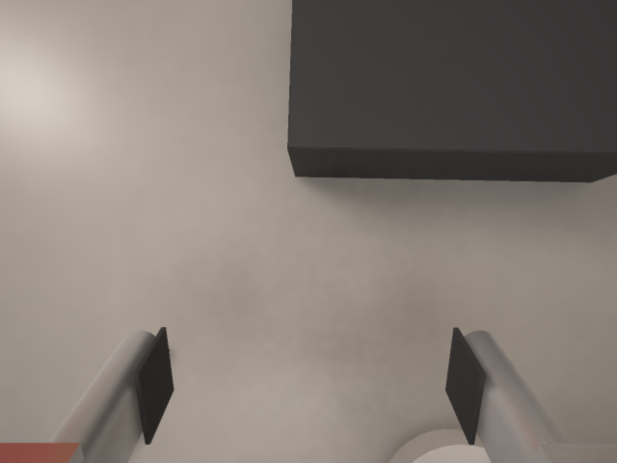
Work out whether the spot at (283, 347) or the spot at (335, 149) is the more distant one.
the spot at (283, 347)
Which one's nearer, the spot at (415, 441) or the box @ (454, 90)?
the box @ (454, 90)
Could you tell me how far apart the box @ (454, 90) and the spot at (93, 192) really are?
approximately 18.1 cm
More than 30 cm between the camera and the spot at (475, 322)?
no
